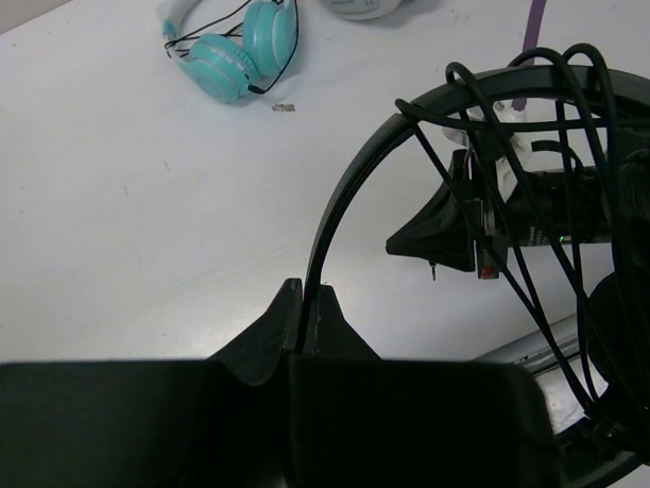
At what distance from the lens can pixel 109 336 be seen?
0.524m

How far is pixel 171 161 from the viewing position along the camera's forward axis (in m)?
0.556

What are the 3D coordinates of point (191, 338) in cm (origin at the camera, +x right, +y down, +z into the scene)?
(-16.4, 11.6, 51.2)

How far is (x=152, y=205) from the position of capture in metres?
0.548

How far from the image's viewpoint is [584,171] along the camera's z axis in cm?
27.2

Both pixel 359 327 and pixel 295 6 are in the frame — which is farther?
pixel 295 6

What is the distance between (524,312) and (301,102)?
0.378 m

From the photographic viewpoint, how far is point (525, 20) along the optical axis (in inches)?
21.06

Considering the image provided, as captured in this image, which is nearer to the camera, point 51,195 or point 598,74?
point 598,74

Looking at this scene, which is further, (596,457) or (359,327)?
(359,327)

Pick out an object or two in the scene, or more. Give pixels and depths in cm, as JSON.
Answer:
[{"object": "headphones", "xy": [343, 192], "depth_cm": 12.0}]

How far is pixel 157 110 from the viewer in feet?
1.874

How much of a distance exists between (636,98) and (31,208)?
2.190 feet

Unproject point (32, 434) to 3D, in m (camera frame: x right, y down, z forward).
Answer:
(-0.022, 0.014, 0.031)

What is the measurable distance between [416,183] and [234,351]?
458mm

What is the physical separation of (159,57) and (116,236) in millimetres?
259

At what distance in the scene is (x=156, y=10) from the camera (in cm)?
59.9

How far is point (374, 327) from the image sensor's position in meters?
0.491
